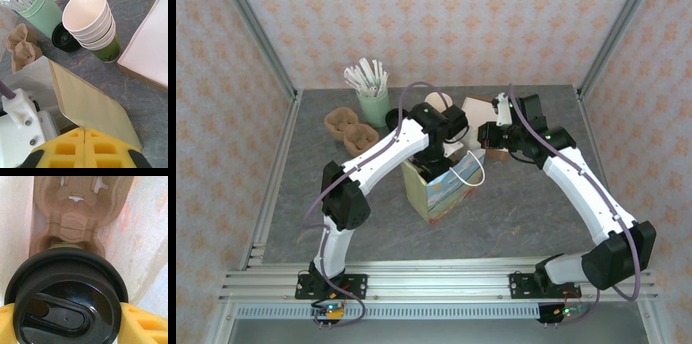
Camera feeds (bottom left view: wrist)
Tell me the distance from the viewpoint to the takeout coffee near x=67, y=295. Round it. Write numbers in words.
eight centimetres

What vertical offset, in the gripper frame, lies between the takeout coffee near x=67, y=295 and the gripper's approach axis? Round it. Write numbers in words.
two centimetres up

